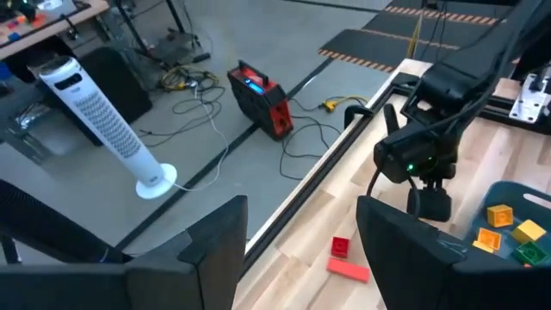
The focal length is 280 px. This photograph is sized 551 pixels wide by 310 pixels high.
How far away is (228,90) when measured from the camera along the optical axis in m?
2.554

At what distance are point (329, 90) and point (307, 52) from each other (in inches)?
27.23

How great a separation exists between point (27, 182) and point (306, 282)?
9.134 ft

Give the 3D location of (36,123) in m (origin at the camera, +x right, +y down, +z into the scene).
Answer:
(-2.460, -0.349, 2.812)

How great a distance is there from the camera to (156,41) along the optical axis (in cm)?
333.9

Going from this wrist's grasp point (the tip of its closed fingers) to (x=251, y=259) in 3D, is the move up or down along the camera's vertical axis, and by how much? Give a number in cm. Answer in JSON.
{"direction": "down", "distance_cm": 18.9}

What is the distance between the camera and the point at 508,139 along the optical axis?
2.110ft

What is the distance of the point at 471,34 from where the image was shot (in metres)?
2.277

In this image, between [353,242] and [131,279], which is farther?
[353,242]

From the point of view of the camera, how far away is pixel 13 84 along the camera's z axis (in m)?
2.505

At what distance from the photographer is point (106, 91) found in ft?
7.430

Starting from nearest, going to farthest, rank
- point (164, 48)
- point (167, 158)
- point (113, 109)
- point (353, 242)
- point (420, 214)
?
1. point (420, 214)
2. point (353, 242)
3. point (113, 109)
4. point (167, 158)
5. point (164, 48)

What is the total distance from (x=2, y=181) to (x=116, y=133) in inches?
27.11

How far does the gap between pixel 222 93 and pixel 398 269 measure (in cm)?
260.9

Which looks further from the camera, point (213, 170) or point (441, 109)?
point (213, 170)

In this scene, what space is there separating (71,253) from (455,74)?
1.408 meters

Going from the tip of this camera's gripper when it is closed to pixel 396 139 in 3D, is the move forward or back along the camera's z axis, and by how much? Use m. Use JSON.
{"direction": "forward", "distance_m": 0.258}

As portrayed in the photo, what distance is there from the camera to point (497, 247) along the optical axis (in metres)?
0.480

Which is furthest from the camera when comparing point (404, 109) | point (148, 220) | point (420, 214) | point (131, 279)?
point (148, 220)

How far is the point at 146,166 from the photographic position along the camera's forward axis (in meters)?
1.801

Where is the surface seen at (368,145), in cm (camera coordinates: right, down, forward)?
(23.3, -3.3, 71.5)

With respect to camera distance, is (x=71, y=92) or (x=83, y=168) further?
(x=83, y=168)

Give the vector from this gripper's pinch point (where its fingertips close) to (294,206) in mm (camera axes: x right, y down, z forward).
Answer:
(26, 90, 521)

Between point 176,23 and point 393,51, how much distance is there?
2431 mm

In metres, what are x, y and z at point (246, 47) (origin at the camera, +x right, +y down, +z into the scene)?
(-0.343, -1.205, 3.049)

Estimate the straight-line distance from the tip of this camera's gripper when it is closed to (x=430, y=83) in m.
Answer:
0.329

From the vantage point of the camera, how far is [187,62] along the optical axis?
121.42 inches
